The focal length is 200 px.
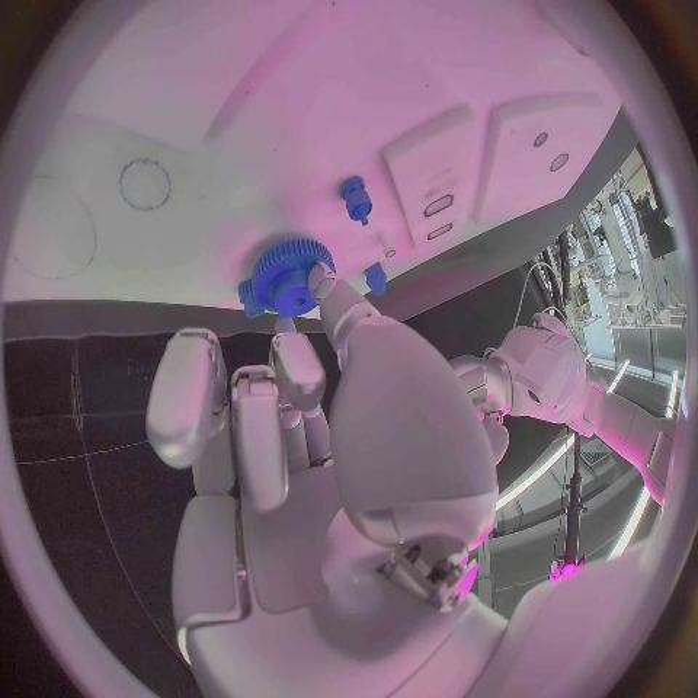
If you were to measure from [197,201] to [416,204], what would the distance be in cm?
13.1

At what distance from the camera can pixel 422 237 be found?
6.37 inches

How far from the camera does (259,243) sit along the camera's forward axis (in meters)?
0.113

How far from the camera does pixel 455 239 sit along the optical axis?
0.595 ft

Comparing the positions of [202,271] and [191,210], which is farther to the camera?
[202,271]

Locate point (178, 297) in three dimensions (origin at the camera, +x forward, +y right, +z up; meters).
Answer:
(0.118, -0.128, 0.032)

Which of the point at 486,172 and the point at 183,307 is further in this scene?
the point at 183,307

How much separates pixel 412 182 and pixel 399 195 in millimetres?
11

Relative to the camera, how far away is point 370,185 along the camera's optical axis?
10.1 centimetres

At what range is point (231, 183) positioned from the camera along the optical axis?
0.069 meters

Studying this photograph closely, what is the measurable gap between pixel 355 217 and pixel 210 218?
3.06 inches

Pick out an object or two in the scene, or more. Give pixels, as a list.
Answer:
- gear (290, 278)
- board (220, 102)

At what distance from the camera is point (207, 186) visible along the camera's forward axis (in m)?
0.063

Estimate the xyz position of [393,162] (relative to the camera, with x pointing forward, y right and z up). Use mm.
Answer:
(82, 26, 77)

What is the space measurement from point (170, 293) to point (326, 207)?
12.3 centimetres

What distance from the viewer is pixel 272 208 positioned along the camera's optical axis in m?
0.093

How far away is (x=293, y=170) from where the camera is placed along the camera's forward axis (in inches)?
3.01

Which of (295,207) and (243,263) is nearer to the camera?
(295,207)
